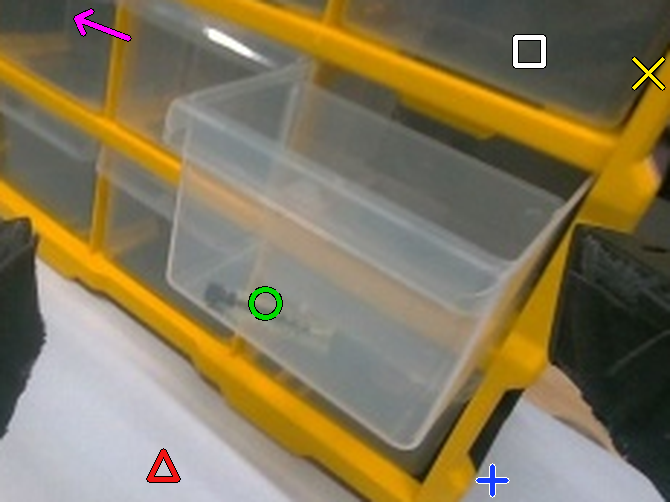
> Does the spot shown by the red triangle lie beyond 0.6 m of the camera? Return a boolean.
False
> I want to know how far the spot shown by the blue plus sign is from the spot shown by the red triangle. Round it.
Somewhere around 0.19 m.
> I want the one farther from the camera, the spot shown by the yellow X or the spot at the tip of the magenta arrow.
The more distant is the spot at the tip of the magenta arrow.
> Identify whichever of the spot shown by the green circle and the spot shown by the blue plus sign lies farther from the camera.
The more distant is the spot shown by the blue plus sign.
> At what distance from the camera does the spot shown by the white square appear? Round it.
That's 0.24 m.
